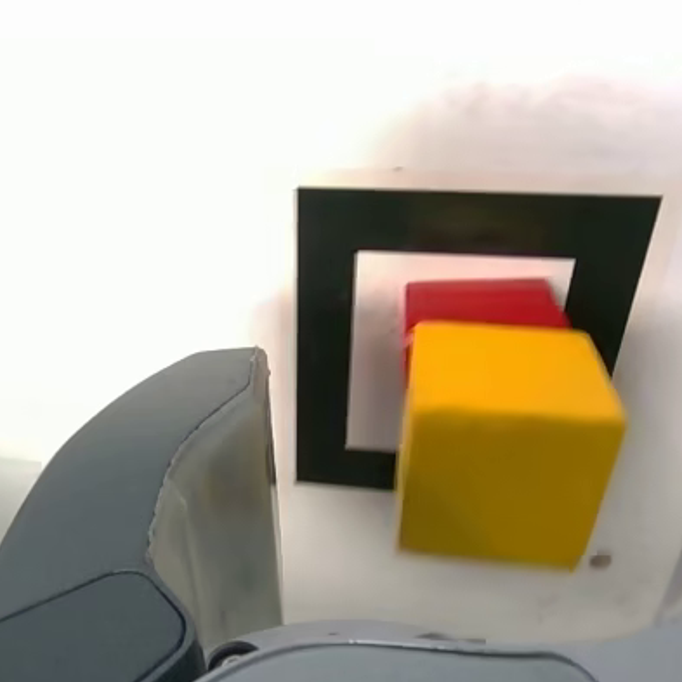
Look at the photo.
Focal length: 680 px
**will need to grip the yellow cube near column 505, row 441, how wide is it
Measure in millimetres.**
42 millimetres

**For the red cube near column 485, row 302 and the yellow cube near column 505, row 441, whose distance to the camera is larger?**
the red cube

